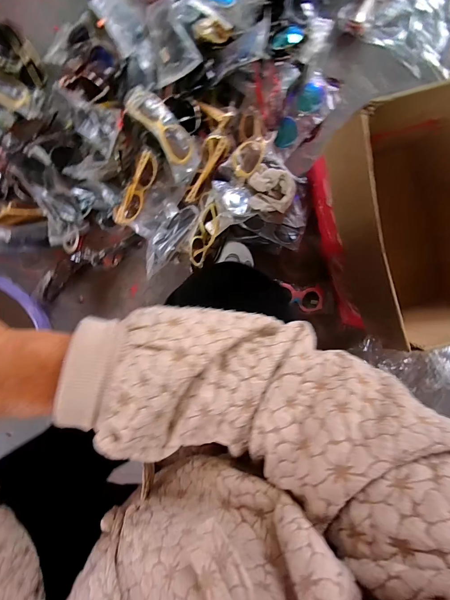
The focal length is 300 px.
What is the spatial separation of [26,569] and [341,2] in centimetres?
105.2

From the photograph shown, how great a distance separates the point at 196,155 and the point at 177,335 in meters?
0.532

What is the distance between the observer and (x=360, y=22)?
2.082ft

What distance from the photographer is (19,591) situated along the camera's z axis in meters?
0.237

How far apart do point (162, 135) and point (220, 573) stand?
62.3 centimetres

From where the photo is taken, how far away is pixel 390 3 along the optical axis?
0.657 metres

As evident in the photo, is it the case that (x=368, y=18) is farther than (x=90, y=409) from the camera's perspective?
Yes

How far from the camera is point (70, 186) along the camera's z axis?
0.612m

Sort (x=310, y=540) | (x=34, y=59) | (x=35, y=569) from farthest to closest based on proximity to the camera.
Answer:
(x=34, y=59)
(x=35, y=569)
(x=310, y=540)

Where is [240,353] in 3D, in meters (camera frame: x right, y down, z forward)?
(0.010, 0.036, 0.197)

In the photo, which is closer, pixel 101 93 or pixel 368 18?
pixel 101 93

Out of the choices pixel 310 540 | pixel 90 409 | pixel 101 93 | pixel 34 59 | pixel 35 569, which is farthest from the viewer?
pixel 34 59

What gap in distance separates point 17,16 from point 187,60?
0.410 m

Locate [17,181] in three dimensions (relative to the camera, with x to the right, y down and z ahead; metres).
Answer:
(-0.427, -0.244, 0.614)

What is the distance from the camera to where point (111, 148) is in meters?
0.579

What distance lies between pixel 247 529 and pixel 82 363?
145mm

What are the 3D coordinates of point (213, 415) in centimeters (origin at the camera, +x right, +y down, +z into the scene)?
(-0.7, 7.0, 17.6)

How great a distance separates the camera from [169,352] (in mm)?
174

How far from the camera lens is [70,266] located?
2.139ft

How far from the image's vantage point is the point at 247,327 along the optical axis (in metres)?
0.202

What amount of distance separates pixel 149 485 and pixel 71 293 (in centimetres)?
53.8

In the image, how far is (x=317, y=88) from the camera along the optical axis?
63.3 cm

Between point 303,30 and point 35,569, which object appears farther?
point 303,30
